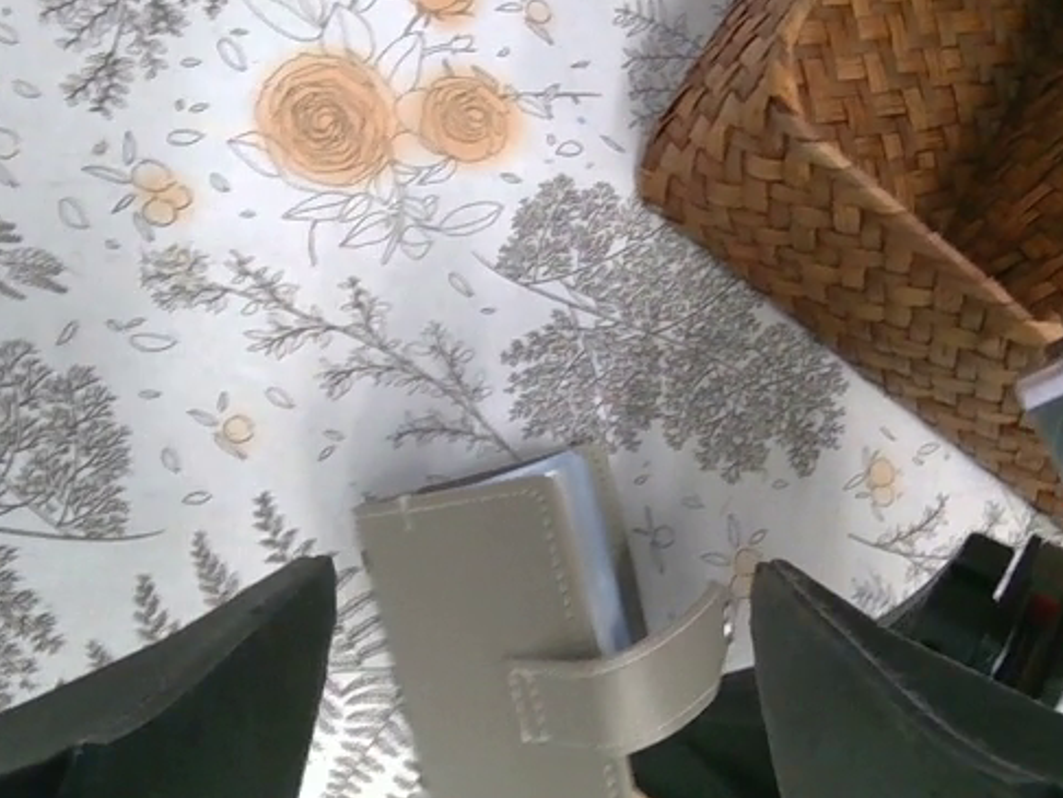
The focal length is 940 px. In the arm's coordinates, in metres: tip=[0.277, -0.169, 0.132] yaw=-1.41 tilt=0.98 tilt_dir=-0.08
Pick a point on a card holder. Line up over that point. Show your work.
Card holder: pixel (530, 707)
Where the gripper would land: (435, 557)
Gap right in the picture ~ 0.021 m
Gap up in the picture ~ -0.035 m
Picture right, in the arm's axes = (cos(yaw), sin(yaw)) = (cos(-1.41), sin(-1.41)) = (0.160, -0.987)
Picture up, in the arm's axes = (-sin(yaw), cos(yaw)) = (0.987, 0.160)
Move = gap right * picture right + gap up * picture up = 0.021 * (0.160, -0.987) + (-0.035) * (0.987, 0.160) = (-0.031, -0.026) m
Target = tip + move = (0.277, -0.169) + (-0.031, -0.026) = (0.246, -0.195) m
Length of the move = sqrt((-0.031)**2 + (-0.026)**2) = 0.040 m
Lined up to begin with (within 0.02 m)? 0.040 >= 0.02, so no
